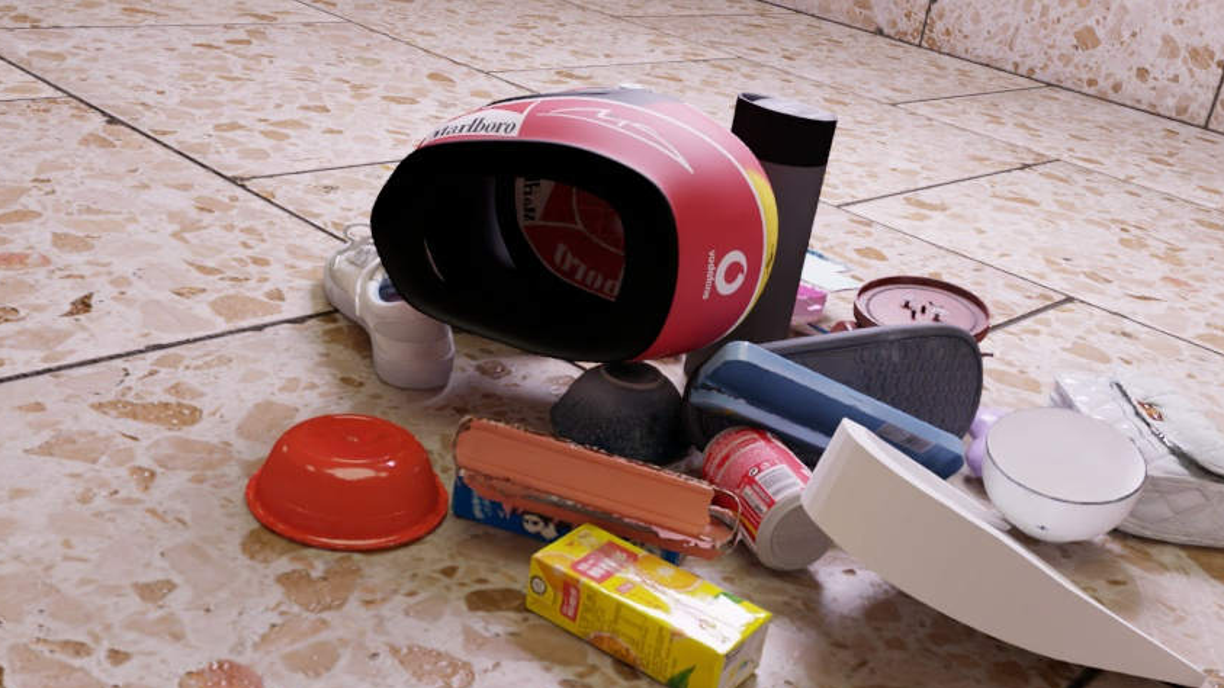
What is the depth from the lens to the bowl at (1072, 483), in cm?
97.2
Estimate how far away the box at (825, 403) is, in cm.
95.2
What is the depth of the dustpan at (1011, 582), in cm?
82.1
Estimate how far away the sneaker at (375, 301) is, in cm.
110.9
